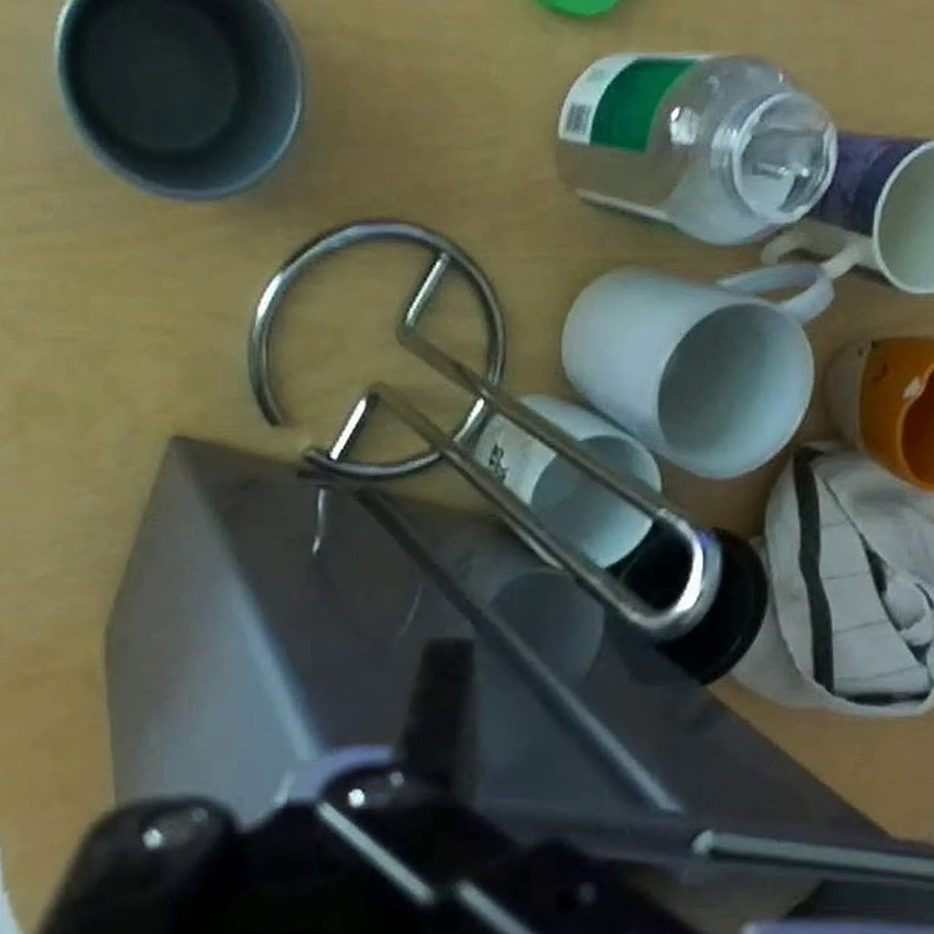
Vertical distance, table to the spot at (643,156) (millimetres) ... 100
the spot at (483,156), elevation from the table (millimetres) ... 0
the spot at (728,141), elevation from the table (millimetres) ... 147
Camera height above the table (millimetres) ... 562
